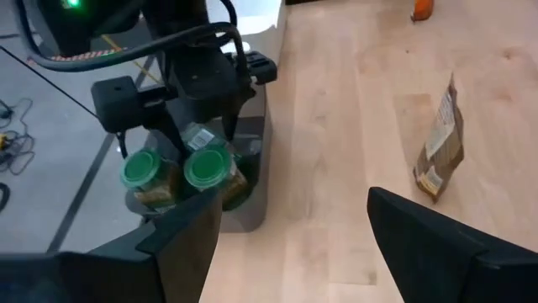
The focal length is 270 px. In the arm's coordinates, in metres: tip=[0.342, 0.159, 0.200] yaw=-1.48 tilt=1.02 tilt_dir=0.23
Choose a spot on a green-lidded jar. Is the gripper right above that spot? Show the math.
Green-lidded jar: at (210, 169)
Spot straight below the gripper: (328, 296)
Gap right in the image ≈ -0.086 m
Gap up in the image ≈ 0.086 m
Image right, in the arm's axes = (cos(yaw), sin(yaw)) = (cos(-1.48), sin(-1.48)) = (0.091, -0.996)
Image up, in the arm's axes = (-sin(yaw), cos(yaw)) = (0.996, 0.091)
Move = gap right × image right + gap up × image up = -0.086 × (0.091, -0.996) + 0.086 × (0.996, 0.091) = (0.078, 0.093) m
New position = tip + move = (0.342, 0.159) + (0.078, 0.093) = (0.420, 0.252) m
Length of the move = √(0.078² + 0.093²) = 0.121 m
Lined up (within 0.02 m)? 0.121 ≥ 0.02, so no
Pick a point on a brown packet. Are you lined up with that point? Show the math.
Brown packet: at (441, 154)
Spot straight below the gripper: (328, 296)
Gap right in the image ≈ 0.119 m
Gap up in the image ≈ 0.098 m
Image right, in the arm's axes = (cos(yaw), sin(yaw)) = (cos(-1.48), sin(-1.48)) = (0.091, -0.996)
Image up, in the arm's axes = (-sin(yaw), cos(yaw)) = (0.996, 0.091)
Move = gap right × image right + gap up × image up = 0.119 × (0.091, -0.996) + 0.098 × (0.996, 0.091) = (0.108, -0.110) m
New position = tip + move = (0.342, 0.159) + (0.108, -0.110) = (0.450, 0.049) m
Length of the move = √(0.108² + (-0.110)²) = 0.154 m
Lined up (within 0.02 m)? 0.154 ≥ 0.02, so no
